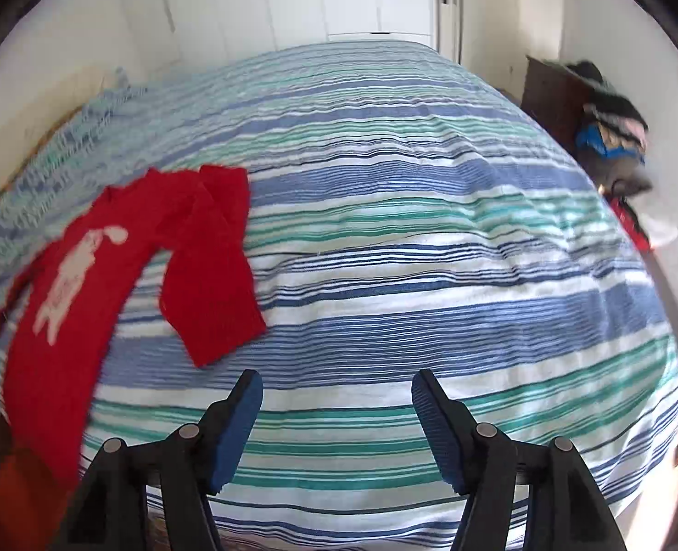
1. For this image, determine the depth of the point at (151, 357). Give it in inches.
around 7.8 in
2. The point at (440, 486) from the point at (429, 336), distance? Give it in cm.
around 10.0 cm
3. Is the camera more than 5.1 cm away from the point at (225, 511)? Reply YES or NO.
YES
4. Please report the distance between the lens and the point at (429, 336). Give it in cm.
around 18.5 cm
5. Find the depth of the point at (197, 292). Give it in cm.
around 23.0 cm
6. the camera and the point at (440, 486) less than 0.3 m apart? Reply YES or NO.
YES
